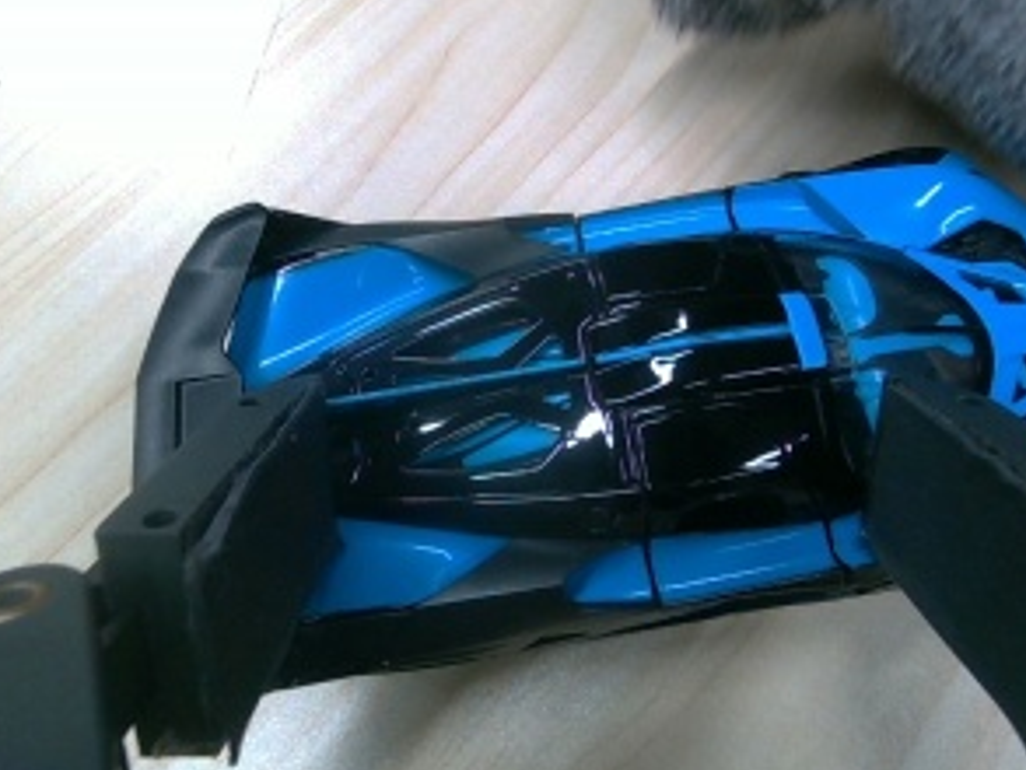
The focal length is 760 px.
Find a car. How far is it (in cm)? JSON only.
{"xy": [604, 372], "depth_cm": 10.0}
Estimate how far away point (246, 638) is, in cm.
6.8
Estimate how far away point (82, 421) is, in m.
0.135
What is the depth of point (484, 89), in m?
0.163
